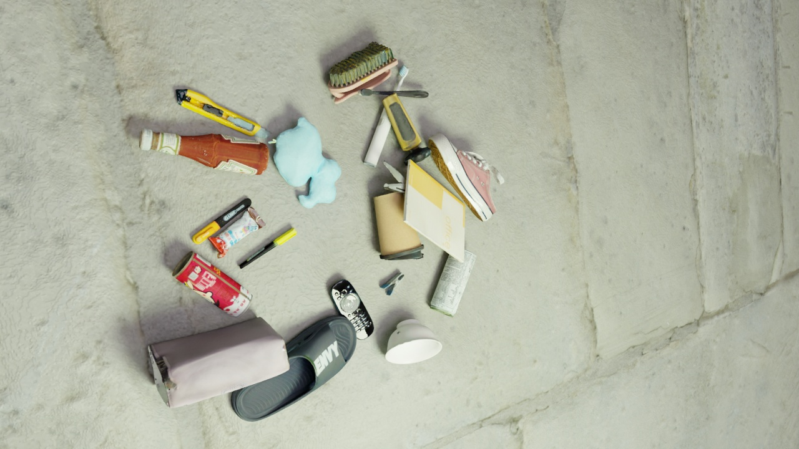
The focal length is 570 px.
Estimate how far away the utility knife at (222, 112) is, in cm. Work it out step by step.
Opposite edges: (175, 92), (268, 135)
Physical span across the view ≈ 17.8 cm
Apparent span = √((268 − 175)² + (135 − 92)²) = 102 px
Depth = focal length × physical span ÷ apparent span = 570 × 17.8 ÷ 102 = 99.5 cm
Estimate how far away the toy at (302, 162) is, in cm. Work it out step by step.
Opposite edges: (285, 130), (330, 203)
Physical span across the view ≈ 15.9 cm
Apparent span = √((330 − 285)² + (203 − 130)²) = 86 px
Depth = focal length × physical span ÷ apparent span = 570 × 15.9 ÷ 86 = 105.4 cm
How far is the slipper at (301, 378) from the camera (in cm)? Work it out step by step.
Opposite edges: (236, 414), (353, 325)
Physical span across the view ≈ 27.4 cm
Apparent span = √((353 − 236)² + (414 − 325)²) = 147 px
Depth = focal length × physical span ÷ apparent span = 570 × 27.4 ÷ 147 = 106.2 cm
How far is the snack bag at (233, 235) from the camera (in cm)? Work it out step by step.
Opposite edges: (215, 248), (258, 215)
Physical span across the view ≈ 9.8 cm
Apparent span = √((258 − 215)² + (248 − 215)²) = 54 px
Depth = focal length × physical span ÷ apparent span = 570 × 9.8 ÷ 54 = 103.4 cm
